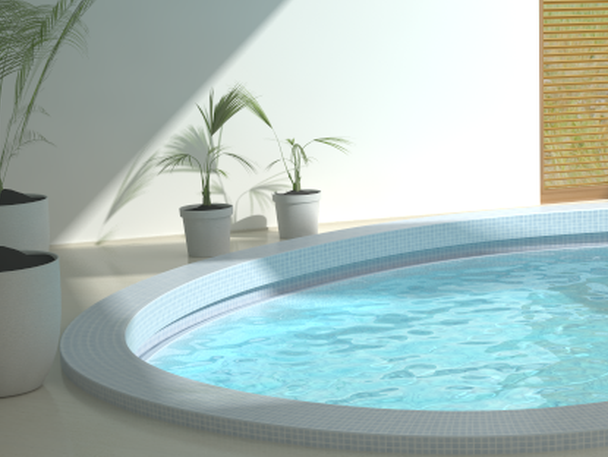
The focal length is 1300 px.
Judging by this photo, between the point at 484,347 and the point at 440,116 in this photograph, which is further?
the point at 440,116

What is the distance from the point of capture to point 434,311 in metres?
9.05

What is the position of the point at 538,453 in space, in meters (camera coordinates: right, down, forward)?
(0.96, 0.92, 5.24)

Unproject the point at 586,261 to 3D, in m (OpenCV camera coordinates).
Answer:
(2.34, 0.27, 10.62)

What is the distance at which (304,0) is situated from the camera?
11.1 meters

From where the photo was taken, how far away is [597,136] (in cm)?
1926

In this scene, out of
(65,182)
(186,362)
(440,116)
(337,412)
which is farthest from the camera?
(440,116)

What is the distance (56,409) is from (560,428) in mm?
2410

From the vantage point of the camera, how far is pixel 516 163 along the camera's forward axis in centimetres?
1183

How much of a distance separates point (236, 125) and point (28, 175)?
1.75m

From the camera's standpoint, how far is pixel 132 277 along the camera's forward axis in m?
9.39

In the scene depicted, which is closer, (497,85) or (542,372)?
(542,372)

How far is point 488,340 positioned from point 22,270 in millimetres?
3168

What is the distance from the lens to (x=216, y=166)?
11.1 m

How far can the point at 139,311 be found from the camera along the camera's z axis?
26.0 ft

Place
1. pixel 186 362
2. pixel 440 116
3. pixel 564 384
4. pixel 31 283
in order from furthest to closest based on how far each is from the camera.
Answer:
1. pixel 440 116
2. pixel 186 362
3. pixel 564 384
4. pixel 31 283

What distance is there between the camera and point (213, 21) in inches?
430

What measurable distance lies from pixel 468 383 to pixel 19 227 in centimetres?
322

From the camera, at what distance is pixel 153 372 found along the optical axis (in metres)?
6.48

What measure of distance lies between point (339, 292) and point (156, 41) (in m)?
2.66

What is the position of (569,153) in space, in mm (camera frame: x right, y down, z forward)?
(4013, -1144, 19480)

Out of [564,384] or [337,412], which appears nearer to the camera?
[337,412]

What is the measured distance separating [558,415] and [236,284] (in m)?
4.14
